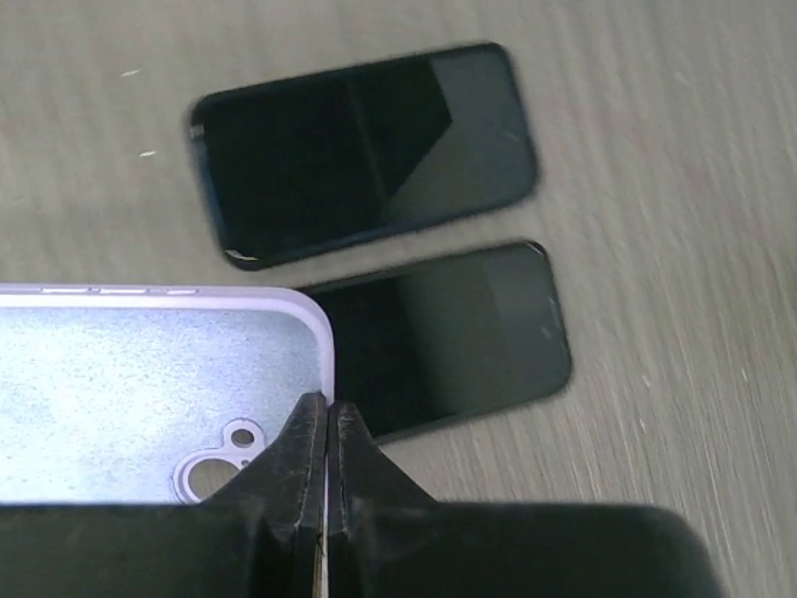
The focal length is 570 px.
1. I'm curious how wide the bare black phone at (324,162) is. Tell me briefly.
Something like 7.5 cm.
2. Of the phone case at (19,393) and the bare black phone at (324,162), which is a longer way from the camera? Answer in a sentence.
The bare black phone lies farther out.
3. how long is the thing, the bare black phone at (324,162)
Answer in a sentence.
It comes to about 14.9 cm.
